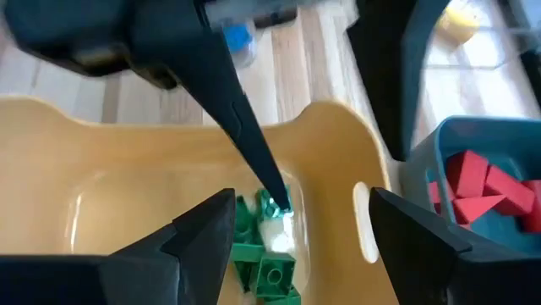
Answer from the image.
From the gripper's perspective, how far above or below its aim is the green block at (271,280)? [centimeters] Count down as positive. 12.1
Sideways distance, fingertips to the green block at (271,280)? [centimeters] Positive means left. 1.3
How far must the end effector move forward until its tips are level with the yellow tray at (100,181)? [centimeters] 14.5
I need to center on the yellow tray. Shift left or right? left
Is the red block at (502,185) inside 15 centimeters of the manipulator's finger tips? no
